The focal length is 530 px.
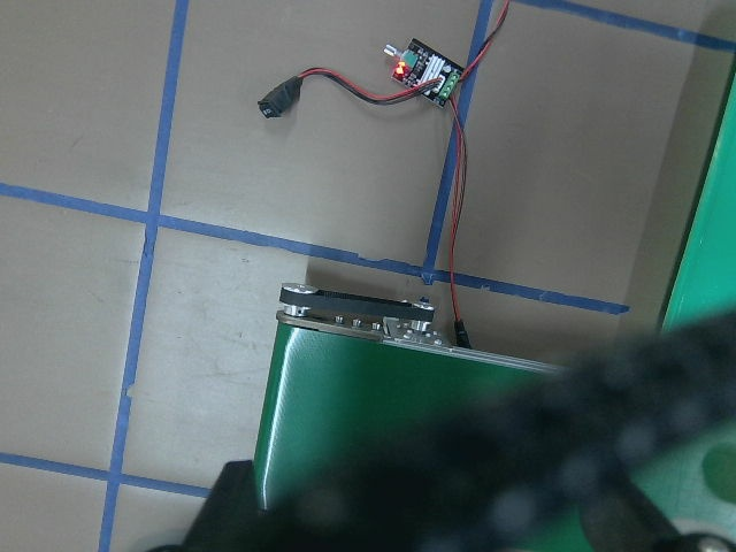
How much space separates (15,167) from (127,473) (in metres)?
0.282

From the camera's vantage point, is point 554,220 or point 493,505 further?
point 554,220

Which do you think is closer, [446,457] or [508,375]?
[446,457]

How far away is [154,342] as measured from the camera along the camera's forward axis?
1.532ft

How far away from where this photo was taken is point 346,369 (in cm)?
40.1

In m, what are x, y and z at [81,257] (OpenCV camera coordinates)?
(-0.247, -0.018, 0.454)

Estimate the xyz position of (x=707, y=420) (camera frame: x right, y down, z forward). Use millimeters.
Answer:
(129, 55, 204)

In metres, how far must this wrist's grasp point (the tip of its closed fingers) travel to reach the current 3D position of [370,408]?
0.250

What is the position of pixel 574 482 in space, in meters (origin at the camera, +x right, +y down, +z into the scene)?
(0.058, 0.058, 0.152)

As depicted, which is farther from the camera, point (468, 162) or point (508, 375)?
point (468, 162)

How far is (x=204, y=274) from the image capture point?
1.509 ft

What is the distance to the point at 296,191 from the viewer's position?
1.485 feet

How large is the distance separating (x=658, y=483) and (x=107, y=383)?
469 millimetres

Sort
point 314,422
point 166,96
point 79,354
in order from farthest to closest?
point 79,354 → point 166,96 → point 314,422

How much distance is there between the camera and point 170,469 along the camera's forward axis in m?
0.484

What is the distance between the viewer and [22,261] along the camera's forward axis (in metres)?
0.452

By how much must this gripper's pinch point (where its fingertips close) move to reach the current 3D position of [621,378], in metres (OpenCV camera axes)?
(0.083, -0.019, 0.043)

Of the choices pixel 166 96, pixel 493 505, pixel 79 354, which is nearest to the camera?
pixel 493 505

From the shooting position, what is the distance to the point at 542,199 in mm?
461

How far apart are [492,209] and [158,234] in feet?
0.942

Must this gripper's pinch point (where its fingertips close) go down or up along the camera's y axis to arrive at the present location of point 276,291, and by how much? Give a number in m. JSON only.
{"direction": "up", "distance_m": 0.046}

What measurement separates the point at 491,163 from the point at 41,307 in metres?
0.406

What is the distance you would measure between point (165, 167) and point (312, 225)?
0.131 m

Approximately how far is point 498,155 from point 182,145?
266 mm

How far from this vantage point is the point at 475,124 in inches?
17.72

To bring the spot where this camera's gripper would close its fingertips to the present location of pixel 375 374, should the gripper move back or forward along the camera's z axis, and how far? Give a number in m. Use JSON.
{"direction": "forward", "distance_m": 0.243}

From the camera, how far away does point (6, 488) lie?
48.1 cm
